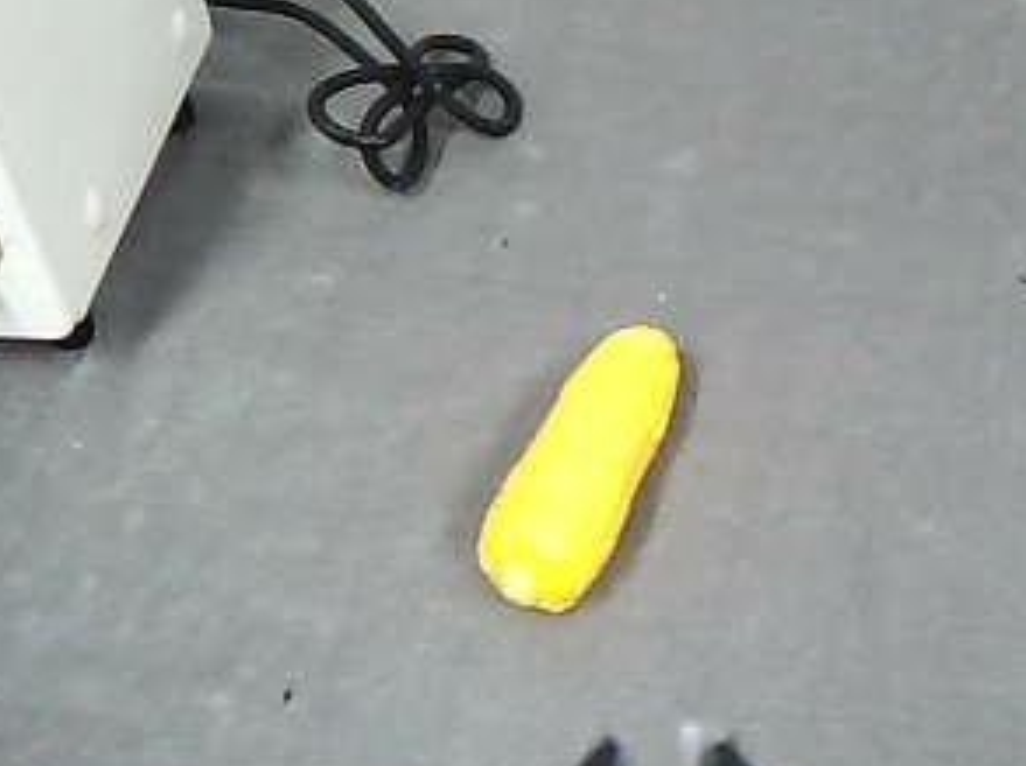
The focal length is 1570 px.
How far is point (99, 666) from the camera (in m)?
0.55
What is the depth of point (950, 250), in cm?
67.9
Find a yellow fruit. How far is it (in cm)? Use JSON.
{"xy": [558, 512], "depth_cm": 53.9}
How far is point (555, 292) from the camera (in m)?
0.66
